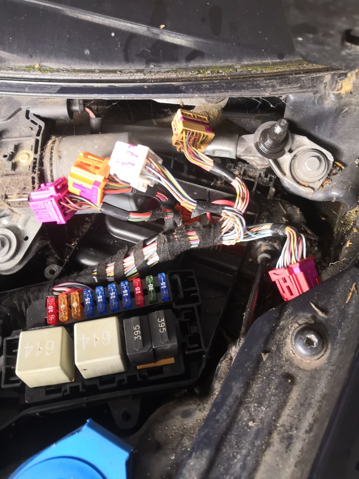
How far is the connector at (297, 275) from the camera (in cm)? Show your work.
Opposite edges: (271, 280), (314, 261)
True size ≈ 3.4 cm
Size in the image = √((314 − 271)² + (280 − 261)²) = 47 px
Focal length ≈ 370 px
Distance from the camera = focal length × true size / size in the image = 370 × 3.4 / 47 = 26.8 cm
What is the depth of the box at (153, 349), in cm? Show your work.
Opposite edges: (3, 365), (200, 322)
True size ≈ 14.0 cm
Size in the image = √((200 − 3)² + (365 − 322)²) = 202 px
Distance from the camera = focal length × true size / size in the image = 370 × 14.0 / 202 = 25.6 cm
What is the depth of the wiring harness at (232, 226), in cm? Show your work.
Opposite edges: (34, 191), (320, 282)
True size ≈ 21.7 cm
Size in the image = √((320 − 34)² + (282 − 191)²) = 300 px
Distance from the camera = focal length × true size / size in the image = 370 × 21.7 / 300 = 26.8 cm
